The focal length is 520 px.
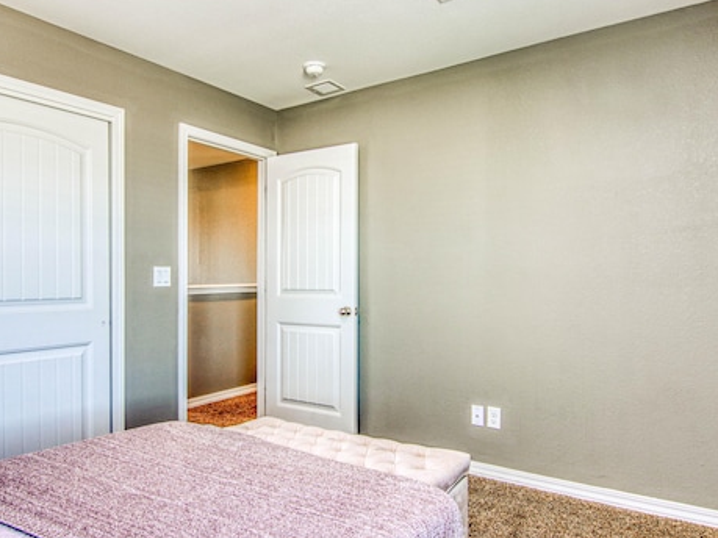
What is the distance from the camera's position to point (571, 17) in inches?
105

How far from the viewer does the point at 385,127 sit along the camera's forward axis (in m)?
3.47

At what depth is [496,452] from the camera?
9.93ft

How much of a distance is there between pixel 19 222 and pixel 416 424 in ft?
8.13

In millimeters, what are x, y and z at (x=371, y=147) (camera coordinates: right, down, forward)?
(74, -800, 3520)

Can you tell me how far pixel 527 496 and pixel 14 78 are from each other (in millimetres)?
3273

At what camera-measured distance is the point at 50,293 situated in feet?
8.23

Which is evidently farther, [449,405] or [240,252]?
[240,252]

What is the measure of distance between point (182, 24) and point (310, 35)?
25.4 inches

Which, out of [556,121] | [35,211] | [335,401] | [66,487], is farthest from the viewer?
[335,401]

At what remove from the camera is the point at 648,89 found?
2.70 m

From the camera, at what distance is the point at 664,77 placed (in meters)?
2.67

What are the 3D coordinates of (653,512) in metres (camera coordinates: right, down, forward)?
(1.41, 1.17, 2.61)

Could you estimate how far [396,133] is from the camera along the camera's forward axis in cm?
343

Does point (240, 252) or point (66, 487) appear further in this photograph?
point (240, 252)

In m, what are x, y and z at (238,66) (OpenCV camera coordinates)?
(-0.72, -1.20, 3.11)

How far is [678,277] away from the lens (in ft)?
8.51

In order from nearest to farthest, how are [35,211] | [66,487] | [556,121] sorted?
[66,487]
[35,211]
[556,121]

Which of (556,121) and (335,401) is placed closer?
(556,121)

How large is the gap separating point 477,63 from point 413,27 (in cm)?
59

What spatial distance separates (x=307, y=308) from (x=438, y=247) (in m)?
0.99

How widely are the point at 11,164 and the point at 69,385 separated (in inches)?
44.1

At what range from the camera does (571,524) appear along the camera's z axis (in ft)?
8.04
